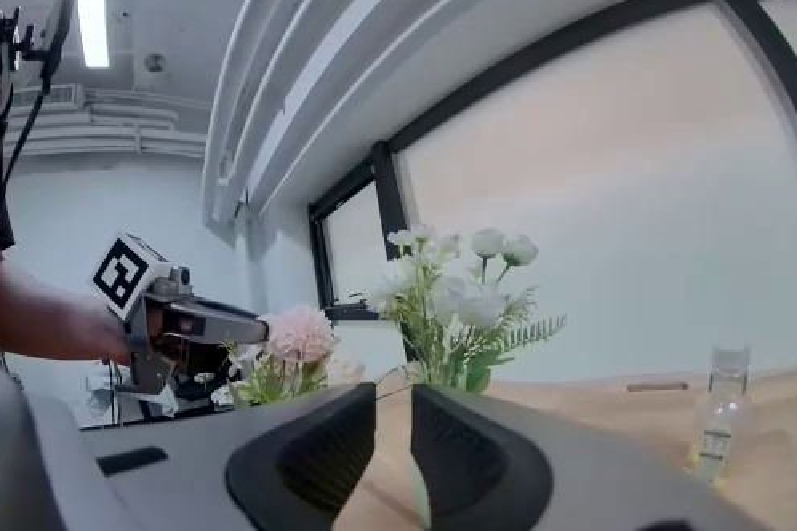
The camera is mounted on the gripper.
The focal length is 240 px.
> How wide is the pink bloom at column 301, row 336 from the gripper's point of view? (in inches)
2.8 inches
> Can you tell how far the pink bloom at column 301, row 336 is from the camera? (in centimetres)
23.5 centimetres
